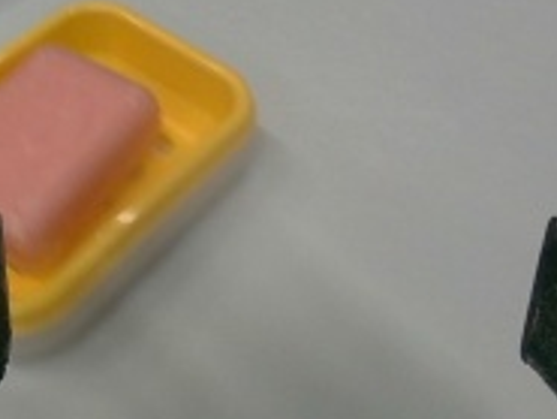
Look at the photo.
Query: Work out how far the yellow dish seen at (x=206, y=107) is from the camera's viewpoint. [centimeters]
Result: 25.3 cm
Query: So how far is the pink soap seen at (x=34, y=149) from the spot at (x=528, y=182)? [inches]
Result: 7.8 in
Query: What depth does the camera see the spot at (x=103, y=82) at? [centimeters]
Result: 22.5 cm
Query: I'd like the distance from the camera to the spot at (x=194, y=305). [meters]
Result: 0.228 m
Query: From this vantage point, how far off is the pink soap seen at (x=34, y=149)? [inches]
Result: 8.1 in
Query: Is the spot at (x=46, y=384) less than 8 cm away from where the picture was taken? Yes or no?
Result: no
